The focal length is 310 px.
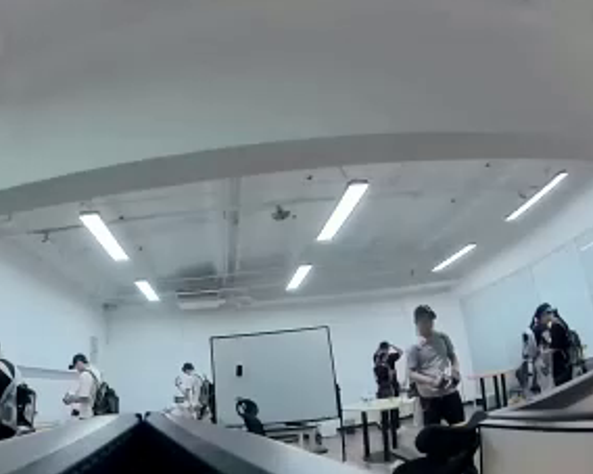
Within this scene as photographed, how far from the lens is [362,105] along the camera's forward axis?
4.924 ft

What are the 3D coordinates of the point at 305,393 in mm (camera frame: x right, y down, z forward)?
(173, 1489, 2985)

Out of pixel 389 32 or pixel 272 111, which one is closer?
pixel 272 111

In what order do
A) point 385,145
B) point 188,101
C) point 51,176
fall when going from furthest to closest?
point 385,145 → point 188,101 → point 51,176

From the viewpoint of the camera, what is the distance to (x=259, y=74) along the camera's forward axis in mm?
1510

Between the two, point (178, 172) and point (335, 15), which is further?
point (335, 15)

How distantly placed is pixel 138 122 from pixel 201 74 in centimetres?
41.5

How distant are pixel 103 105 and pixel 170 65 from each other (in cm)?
41.1

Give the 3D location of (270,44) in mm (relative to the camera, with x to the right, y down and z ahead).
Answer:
(-68, -1015, 1621)

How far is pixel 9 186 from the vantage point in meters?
1.06

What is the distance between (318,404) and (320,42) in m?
2.90

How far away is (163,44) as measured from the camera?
1.53m

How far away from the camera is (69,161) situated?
1168 millimetres

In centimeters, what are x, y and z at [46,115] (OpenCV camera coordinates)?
(-122.2, -70.0, 125.1)

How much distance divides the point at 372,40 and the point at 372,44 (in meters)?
0.04

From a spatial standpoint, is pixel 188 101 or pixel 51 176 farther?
pixel 188 101

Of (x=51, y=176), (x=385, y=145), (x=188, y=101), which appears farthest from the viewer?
(x=385, y=145)

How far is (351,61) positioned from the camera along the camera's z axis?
64.58 inches

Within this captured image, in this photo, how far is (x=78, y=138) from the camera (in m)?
1.22

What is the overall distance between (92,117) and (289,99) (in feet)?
3.10

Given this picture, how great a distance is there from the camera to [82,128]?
4.092ft

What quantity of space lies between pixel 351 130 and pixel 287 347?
2.31 meters

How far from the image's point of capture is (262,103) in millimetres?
1426
